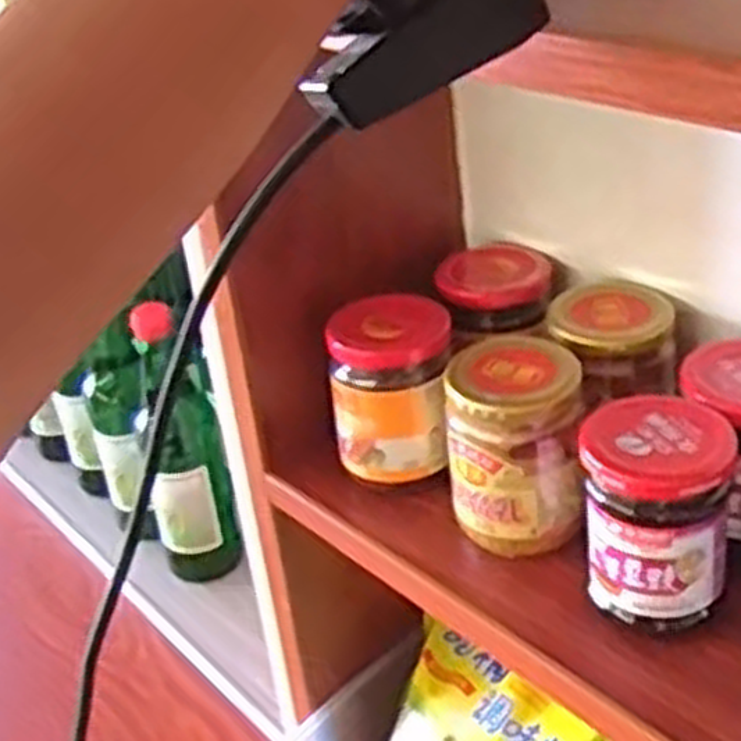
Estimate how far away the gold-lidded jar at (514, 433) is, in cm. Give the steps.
Edge pixels: (509, 333), (521, 557)
Real span ≈ 11.1 cm
Apparent span = √((521 − 509)² + (557 − 333)²) = 224 px
Focal length ≈ 1080 px
Depth = focal length × real span / apparent span = 1080 × 11.1 / 224 = 53.5 cm
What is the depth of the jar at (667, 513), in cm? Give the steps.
Edge pixels: (657, 394), (657, 632)
Real span ≈ 10.7 cm
Apparent span = 632 − 394 = 238 px
Depth = focal length × real span / apparent span = 1080 × 10.7 / 238 = 48.6 cm
